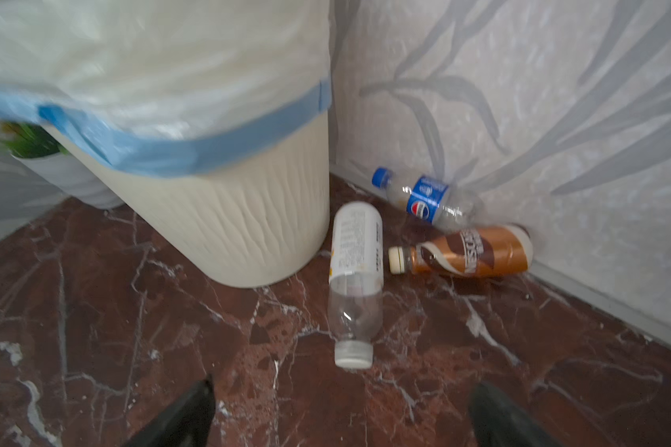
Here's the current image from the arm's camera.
Seen from the camera, in which direction would pushing the white-labelled bottle located at (354, 304) sideways never bring it nearer to the brown-labelled bottle located at (484, 251): right or left? Answer: left
Is a leftward move in the image the correct choice for getting from the white-labelled bottle located at (354, 304) to the brown-labelled bottle located at (484, 251)? Answer: no
